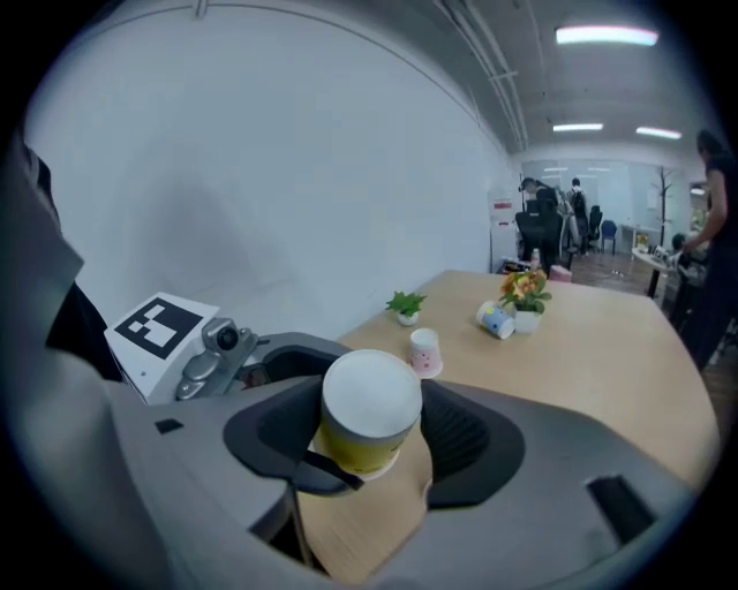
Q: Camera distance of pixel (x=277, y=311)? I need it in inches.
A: Estimated at 17.1 in.
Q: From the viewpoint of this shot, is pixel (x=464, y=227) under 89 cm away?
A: No.
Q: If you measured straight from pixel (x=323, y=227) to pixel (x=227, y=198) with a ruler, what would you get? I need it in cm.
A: Best guess: 26.9 cm.
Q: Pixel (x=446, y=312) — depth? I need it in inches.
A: Around 21.2 in.
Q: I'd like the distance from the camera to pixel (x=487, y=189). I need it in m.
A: Estimated at 1.605 m.
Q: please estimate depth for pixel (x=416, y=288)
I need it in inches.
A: Around 31.5 in.
